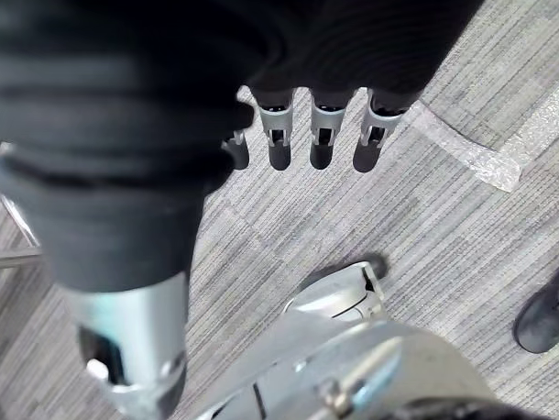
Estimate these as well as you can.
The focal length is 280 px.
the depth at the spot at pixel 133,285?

Roughly 61 mm.

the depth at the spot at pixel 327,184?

Roughly 604 mm.

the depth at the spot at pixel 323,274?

Roughly 598 mm.

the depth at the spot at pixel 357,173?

Roughly 584 mm.

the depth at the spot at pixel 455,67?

Roughly 537 mm.

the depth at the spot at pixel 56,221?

Roughly 52 mm.

